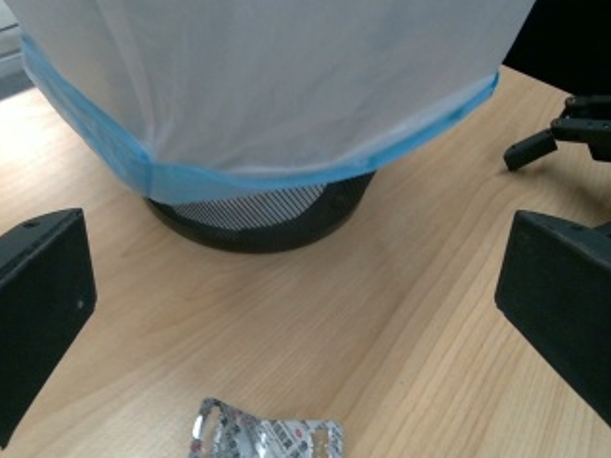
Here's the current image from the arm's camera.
Which sits in front relative to the camera, the wrapper at (x=266, y=439) or the translucent white bag at (x=275, y=86)?
(1) the wrapper
(2) the translucent white bag
Answer: (2) the translucent white bag
Nearer to camera: the spot at (x=466, y=329), or the spot at (x=218, y=357)?
(1) the spot at (x=466, y=329)
(2) the spot at (x=218, y=357)
Answer: (2) the spot at (x=218, y=357)
Depth ordering question: the spot at (x=321, y=174) in front of the spot at (x=29, y=304) relative to the camera?
(1) Yes
(2) No
Answer: (2) No
What's the depth to the spot at (x=421, y=159)?
(1) 38.0 cm
(2) 24.1 cm
Answer: (1) 38.0 cm
The spot at (x=210, y=386) or the spot at (x=596, y=374): which one is farther away from the camera?
(1) the spot at (x=596, y=374)
(2) the spot at (x=210, y=386)
Answer: (2) the spot at (x=210, y=386)
